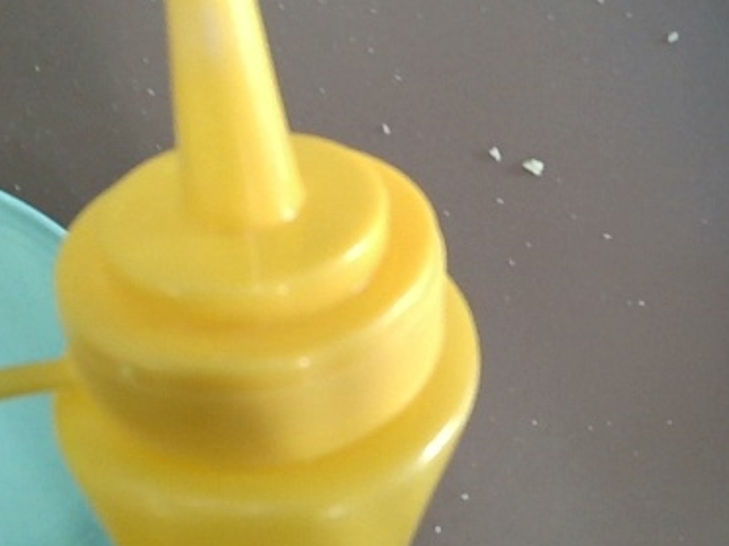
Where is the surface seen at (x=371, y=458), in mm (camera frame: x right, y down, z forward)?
(1, 30, 123)

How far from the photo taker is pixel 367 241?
14.2cm

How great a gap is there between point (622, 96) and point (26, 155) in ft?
0.77

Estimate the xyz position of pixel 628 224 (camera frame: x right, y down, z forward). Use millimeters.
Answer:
(115, -21, 327)

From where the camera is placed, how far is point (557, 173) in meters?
0.32

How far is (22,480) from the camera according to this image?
0.31 m

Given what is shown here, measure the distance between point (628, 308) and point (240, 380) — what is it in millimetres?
269

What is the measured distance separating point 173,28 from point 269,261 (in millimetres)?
186

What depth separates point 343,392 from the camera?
0.12 metres

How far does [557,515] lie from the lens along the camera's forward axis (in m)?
0.36

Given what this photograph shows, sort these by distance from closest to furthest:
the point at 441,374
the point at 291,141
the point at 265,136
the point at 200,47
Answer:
the point at 265,136, the point at 291,141, the point at 200,47, the point at 441,374

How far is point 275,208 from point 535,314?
215 millimetres

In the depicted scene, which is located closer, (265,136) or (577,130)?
(265,136)

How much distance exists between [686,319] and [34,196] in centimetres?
28.2

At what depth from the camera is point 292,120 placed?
0.29 metres

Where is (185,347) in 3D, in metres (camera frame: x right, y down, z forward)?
(-0.024, 0.010, 0.102)

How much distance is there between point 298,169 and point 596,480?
0.25 meters

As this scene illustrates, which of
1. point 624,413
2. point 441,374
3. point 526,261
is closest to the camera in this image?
point 441,374

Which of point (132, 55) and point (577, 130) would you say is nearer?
point (132, 55)

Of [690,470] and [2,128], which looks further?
[690,470]

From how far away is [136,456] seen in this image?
104mm

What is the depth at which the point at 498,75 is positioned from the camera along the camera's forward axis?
0.30m

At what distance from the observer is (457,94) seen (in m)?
0.30
